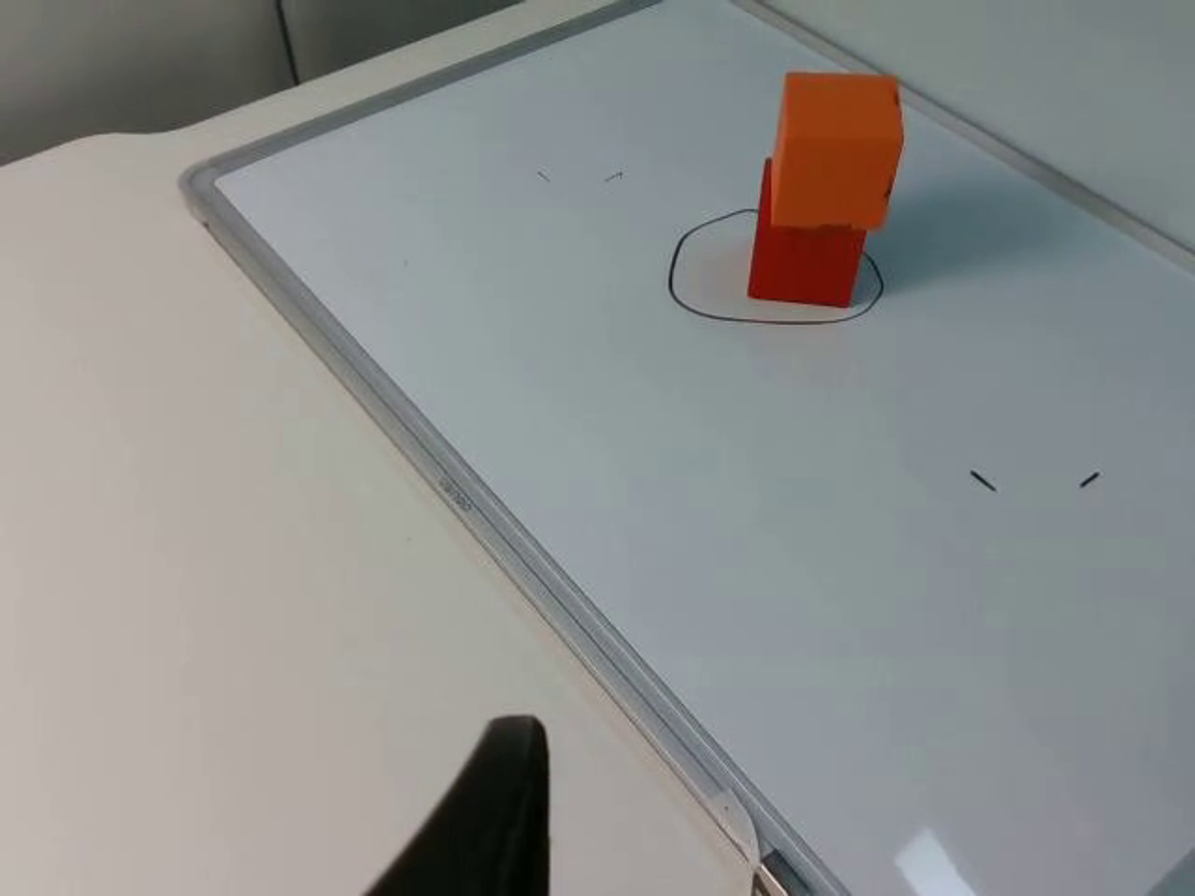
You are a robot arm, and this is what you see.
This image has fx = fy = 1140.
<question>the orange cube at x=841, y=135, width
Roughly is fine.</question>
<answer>53 millimetres</answer>
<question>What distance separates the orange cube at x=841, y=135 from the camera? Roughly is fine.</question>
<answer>491 millimetres</answer>
